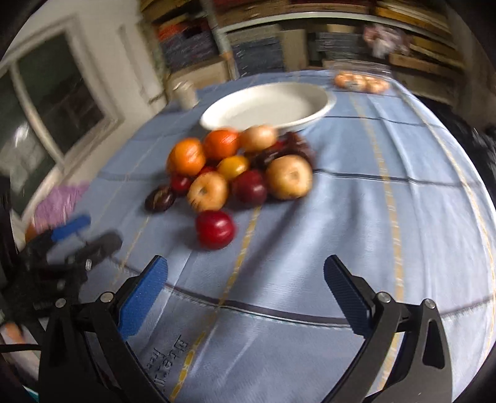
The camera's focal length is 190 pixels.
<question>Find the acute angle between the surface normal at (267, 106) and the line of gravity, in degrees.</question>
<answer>2</answer>
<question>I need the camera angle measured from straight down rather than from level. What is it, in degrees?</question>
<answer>43</answer>
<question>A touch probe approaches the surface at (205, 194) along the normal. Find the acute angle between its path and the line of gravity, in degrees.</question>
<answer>34</answer>
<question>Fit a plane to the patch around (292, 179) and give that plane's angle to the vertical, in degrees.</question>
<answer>52</answer>
